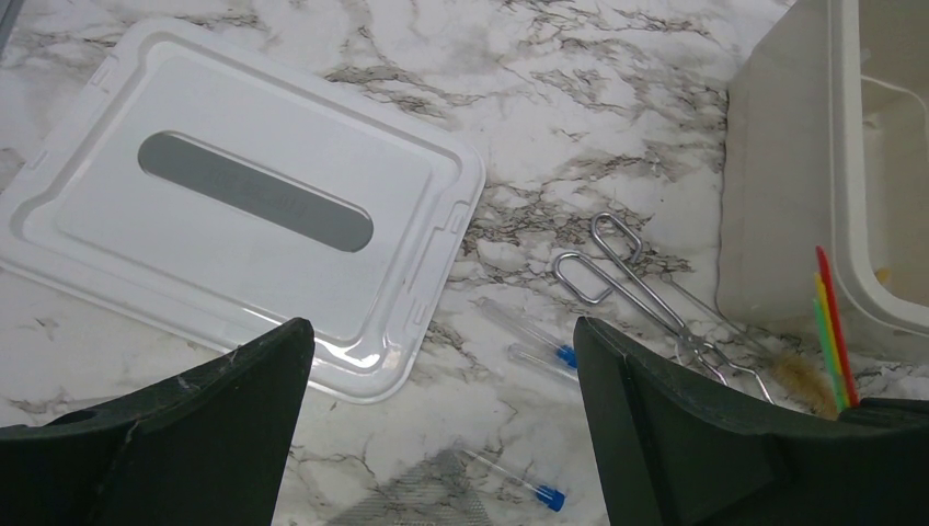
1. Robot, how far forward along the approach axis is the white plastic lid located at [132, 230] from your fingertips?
Roughly 142 millimetres
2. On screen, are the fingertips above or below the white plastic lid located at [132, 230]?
Below
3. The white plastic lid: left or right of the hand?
Left
